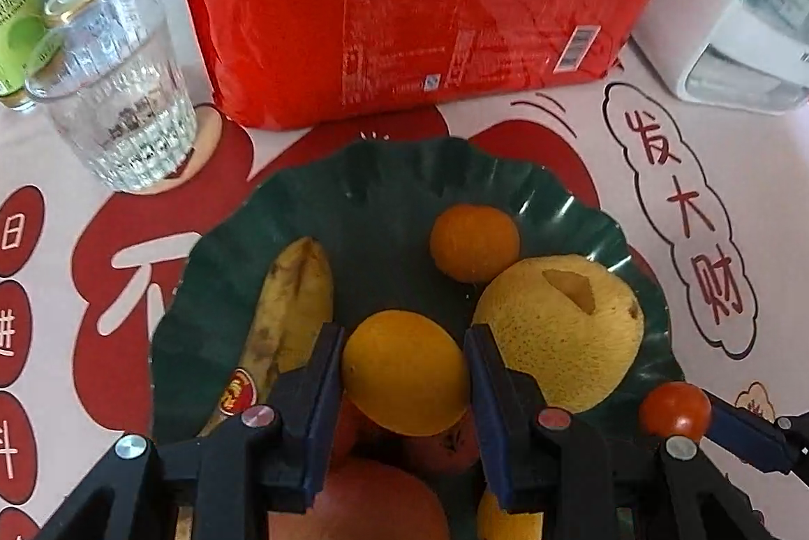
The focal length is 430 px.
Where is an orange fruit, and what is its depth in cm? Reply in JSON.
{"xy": [472, 242], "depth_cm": 17.6}
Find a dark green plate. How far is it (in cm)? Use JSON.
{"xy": [368, 201], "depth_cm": 20.3}
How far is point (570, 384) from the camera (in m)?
0.137
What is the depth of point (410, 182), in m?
0.207
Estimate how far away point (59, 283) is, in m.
0.182
